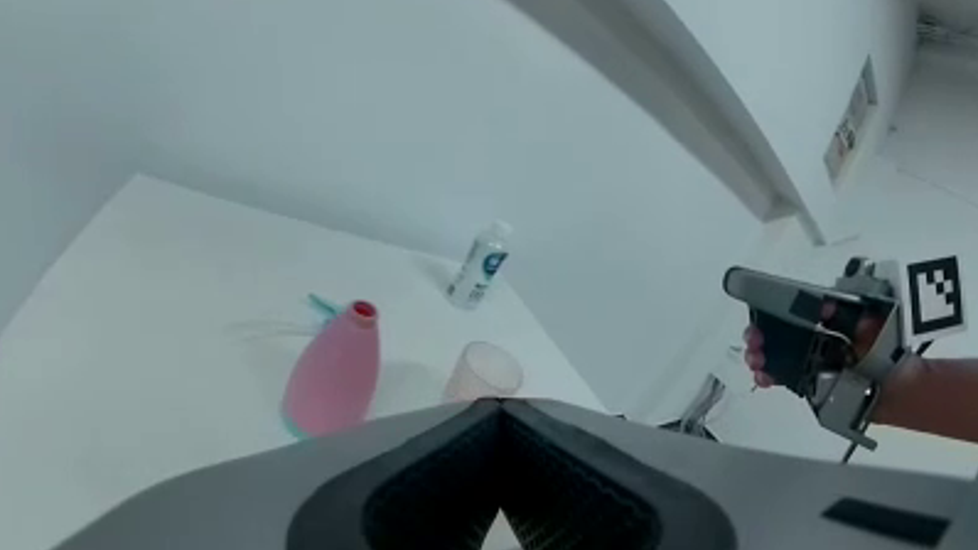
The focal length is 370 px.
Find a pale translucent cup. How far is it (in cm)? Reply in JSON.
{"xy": [485, 374], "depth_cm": 39.0}
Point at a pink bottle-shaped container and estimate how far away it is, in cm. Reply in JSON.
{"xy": [332, 369], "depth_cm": 29.4}
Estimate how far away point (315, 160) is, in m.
0.66
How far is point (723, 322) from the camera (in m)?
1.78
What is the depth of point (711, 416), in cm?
191.8
